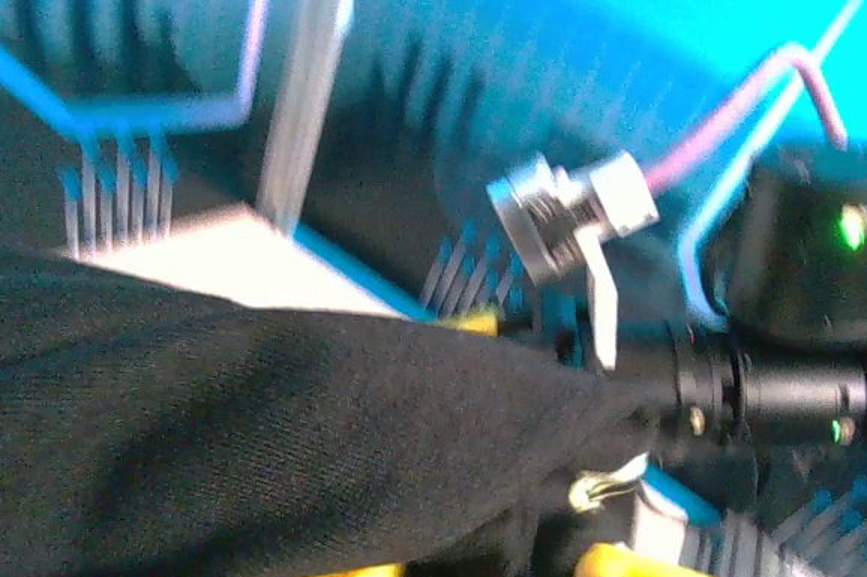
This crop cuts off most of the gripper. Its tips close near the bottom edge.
Query: Need depth of the black fabric at column 198, row 445 from the camera. Answer in a sentence.
Result: The camera sees the black fabric at column 198, row 445 at a depth of 0.073 m.
Query: In the gripper's frame, where vertically is the black fabric at column 198, row 445 compared with the gripper's line of pointing? Answer in a sentence.
Result: In the eye-in-hand camera, the up/down gap between the gripper's aim and the black fabric at column 198, row 445 is 0.030 m up.
Query: Which way should I jog the tool to line it up with the black fabric at column 198, row 445, left or right? Answer in a sentence.
Result: With the gripper as reference, the black fabric at column 198, row 445 sits to the left.
